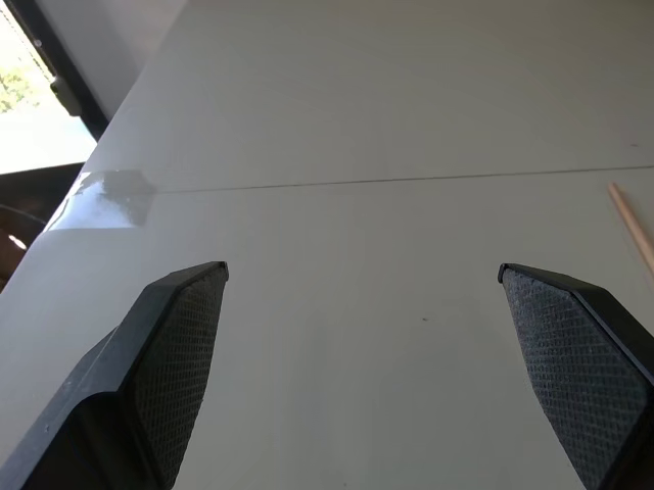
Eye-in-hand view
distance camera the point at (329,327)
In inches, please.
Close to 8.1 in.

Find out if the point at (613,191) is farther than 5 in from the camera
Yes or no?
Yes.

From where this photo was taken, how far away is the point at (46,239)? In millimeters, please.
Its depth is about 291 mm.

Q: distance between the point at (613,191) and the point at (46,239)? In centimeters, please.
Around 38.8 cm, point to point.

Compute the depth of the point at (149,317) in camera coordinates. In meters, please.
The camera is 0.067 m from the point at (149,317).

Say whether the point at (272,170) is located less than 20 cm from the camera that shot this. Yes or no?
No.

